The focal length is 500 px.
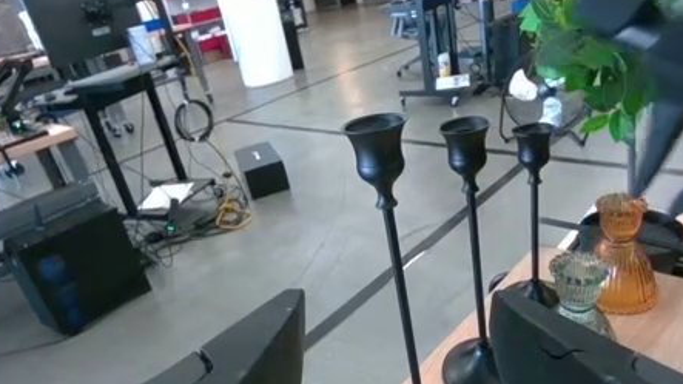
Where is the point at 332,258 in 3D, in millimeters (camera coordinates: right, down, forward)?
(-45, 339, 2530)

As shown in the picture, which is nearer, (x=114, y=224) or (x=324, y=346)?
(x=324, y=346)

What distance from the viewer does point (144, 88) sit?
3136mm

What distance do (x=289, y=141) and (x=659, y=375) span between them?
429.9 centimetres

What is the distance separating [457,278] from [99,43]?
2.353 meters

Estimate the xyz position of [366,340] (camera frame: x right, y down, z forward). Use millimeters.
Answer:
(98, 581, 1926)

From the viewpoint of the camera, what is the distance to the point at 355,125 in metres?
0.245

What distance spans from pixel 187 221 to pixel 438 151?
1.762 m

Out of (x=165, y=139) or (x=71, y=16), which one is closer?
(x=71, y=16)

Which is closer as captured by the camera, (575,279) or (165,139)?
(575,279)

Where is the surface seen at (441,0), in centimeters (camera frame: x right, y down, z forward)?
(80.8, -153.0, 407.9)

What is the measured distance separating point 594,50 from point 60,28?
2916 millimetres

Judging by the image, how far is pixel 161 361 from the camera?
2038 millimetres

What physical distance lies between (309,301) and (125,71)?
1854 millimetres

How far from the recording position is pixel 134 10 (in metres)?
3.112

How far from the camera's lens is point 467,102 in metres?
4.314

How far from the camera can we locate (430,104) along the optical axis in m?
4.506

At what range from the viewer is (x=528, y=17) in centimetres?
52.0

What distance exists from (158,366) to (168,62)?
197.4 cm

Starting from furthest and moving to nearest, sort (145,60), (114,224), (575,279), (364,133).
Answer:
(145,60)
(114,224)
(575,279)
(364,133)

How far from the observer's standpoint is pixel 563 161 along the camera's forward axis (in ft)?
10.058

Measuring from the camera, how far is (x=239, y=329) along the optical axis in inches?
3.29

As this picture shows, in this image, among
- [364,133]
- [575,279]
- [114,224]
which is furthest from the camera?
[114,224]
